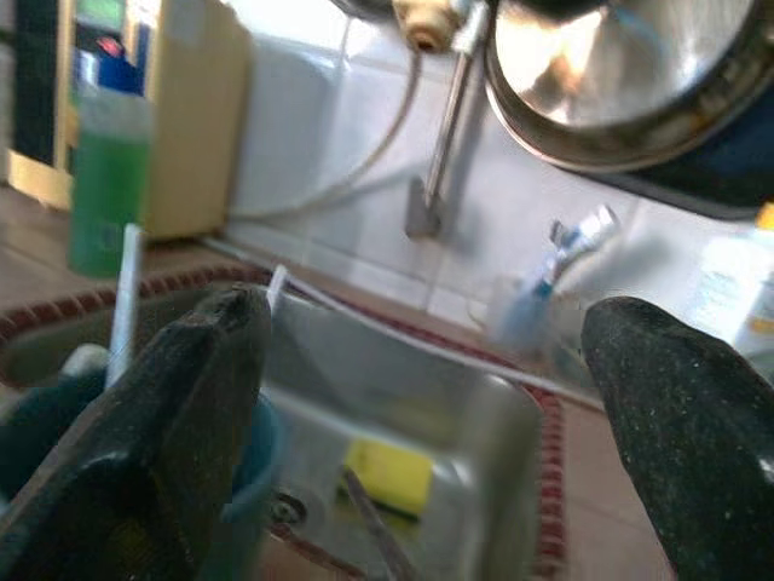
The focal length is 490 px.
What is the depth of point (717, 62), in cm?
40.2
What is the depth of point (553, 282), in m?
0.514
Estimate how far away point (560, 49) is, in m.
0.465
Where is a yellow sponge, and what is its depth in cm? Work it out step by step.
Location: (396, 475)
Edge pixels: (345, 462), (428, 489)
Size in the image = sqrt((428 - 345)**2 + (489 - 462)**2) = 87 px
Physical size ~ 9.1 cm
Depth = focal length * physical size / size in the image = 490 * 9.1 / 87 = 51.3 cm
